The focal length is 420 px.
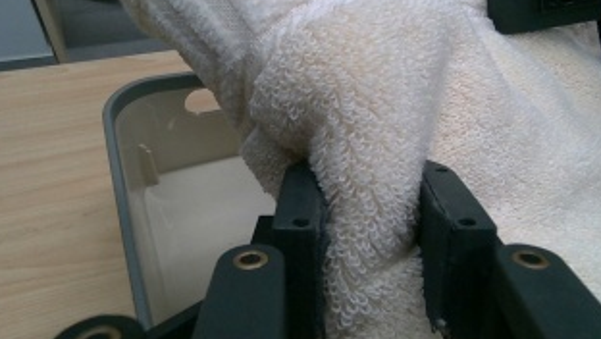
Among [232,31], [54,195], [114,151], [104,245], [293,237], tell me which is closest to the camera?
[293,237]

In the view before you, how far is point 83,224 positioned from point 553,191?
12.21 inches

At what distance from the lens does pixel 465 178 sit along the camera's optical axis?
10.2 centimetres

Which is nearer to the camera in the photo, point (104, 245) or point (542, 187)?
point (542, 187)

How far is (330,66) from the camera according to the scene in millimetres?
88

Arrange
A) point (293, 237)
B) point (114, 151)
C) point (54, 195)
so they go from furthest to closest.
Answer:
point (54, 195), point (114, 151), point (293, 237)

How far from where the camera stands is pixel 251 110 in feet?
0.316

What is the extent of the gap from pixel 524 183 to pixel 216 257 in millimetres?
236

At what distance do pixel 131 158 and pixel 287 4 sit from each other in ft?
0.774

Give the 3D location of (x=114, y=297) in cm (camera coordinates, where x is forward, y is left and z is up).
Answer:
(28.0, 12.2, -8.4)

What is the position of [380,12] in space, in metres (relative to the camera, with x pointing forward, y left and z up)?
(0.094, -0.018, 0.036)

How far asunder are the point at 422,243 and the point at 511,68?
86 mm

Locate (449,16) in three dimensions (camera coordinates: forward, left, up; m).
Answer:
(0.110, -0.040, 0.041)

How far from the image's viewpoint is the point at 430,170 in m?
0.092

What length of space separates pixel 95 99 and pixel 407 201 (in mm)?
402

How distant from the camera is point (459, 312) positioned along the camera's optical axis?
2.97 inches

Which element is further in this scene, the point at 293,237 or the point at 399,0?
the point at 399,0

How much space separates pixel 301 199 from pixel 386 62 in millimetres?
36

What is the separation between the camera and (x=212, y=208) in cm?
33.2

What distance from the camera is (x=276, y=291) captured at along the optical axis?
61 mm

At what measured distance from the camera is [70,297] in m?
0.278

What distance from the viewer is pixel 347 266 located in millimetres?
85
